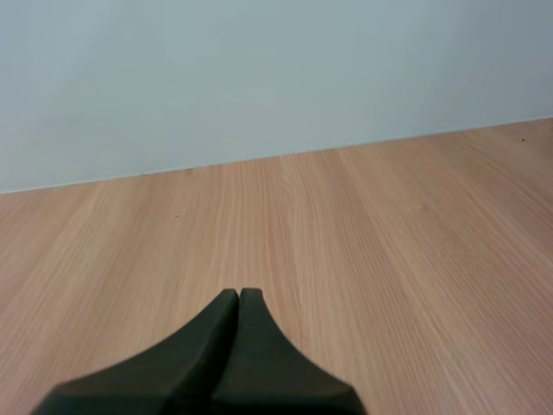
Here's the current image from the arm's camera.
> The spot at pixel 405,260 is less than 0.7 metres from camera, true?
yes
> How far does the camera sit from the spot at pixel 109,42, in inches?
~15.3 inches
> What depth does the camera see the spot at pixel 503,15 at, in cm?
~40.2 centimetres
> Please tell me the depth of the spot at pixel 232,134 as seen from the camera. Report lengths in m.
~0.465 metres
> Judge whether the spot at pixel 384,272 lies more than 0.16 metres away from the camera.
yes
